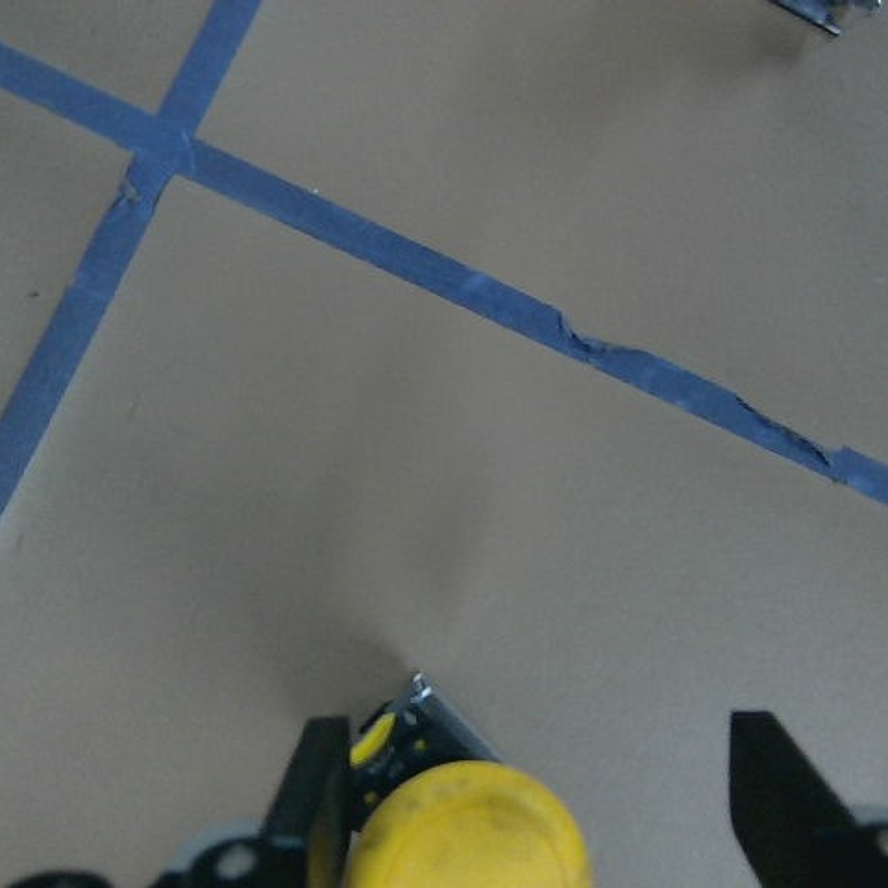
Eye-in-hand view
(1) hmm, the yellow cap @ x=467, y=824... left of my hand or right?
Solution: left
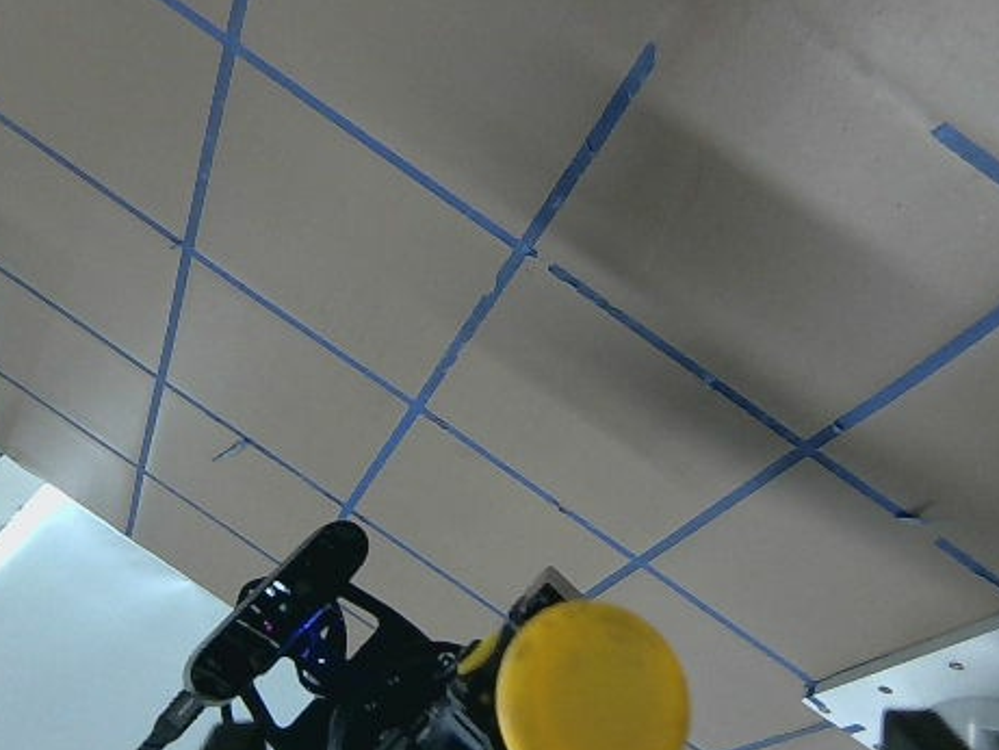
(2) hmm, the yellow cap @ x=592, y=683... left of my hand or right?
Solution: right
